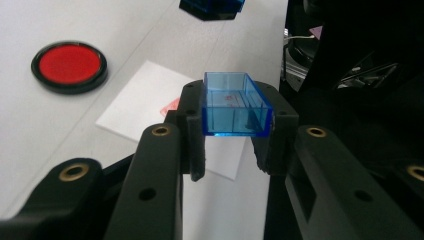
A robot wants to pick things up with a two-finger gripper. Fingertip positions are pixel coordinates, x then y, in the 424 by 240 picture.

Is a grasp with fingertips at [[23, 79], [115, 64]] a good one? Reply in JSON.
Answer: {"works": true}

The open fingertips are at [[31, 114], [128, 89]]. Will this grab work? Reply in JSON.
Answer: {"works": false, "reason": "misses"}

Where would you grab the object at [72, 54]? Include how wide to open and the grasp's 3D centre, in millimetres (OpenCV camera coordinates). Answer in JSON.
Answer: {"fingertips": [[22, 79], [115, 62]], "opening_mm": 90, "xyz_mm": [-151, -55, 235]}

